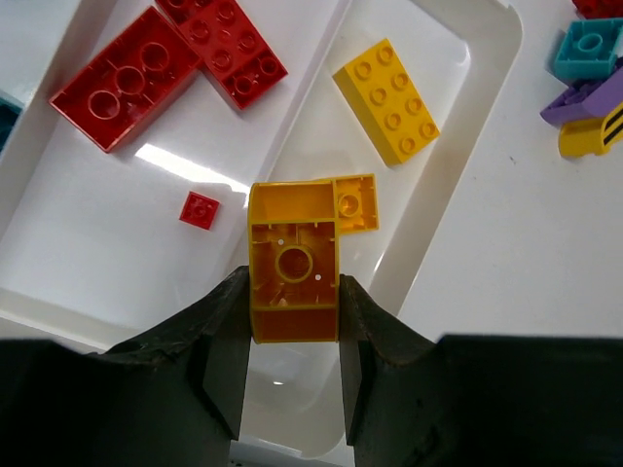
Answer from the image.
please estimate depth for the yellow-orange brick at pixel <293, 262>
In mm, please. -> The yellow-orange brick at pixel <293, 262> sits about 139 millimetres away.
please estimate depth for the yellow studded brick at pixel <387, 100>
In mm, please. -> The yellow studded brick at pixel <387, 100> sits about 213 millimetres away.
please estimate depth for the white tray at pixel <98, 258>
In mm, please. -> The white tray at pixel <98, 258> sits about 195 millimetres away.
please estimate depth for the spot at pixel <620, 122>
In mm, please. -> The spot at pixel <620, 122> sits about 253 millimetres away.
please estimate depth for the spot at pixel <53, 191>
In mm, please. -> The spot at pixel <53, 191> sits about 186 millimetres away.
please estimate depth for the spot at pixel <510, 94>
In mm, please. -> The spot at pixel <510, 94> sits about 263 millimetres away.
